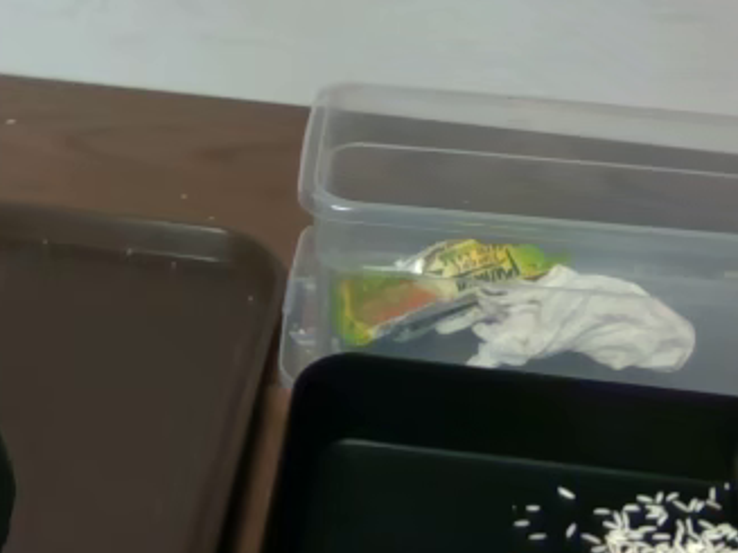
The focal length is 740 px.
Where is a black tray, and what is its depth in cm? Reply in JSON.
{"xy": [432, 443], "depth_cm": 31.2}
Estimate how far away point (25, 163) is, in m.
0.498
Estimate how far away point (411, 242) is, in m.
0.290
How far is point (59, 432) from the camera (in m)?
0.303
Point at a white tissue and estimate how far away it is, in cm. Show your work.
Location: (576, 310)
Endpoints: (457, 316), (685, 319)
Span in the image = √((685 - 457)² + (319 - 316)²) = 228 px
Actual span ≈ 10.3 cm
Depth = focal length × actual span / span in the image = 740 × 10.3 / 228 = 33.4 cm
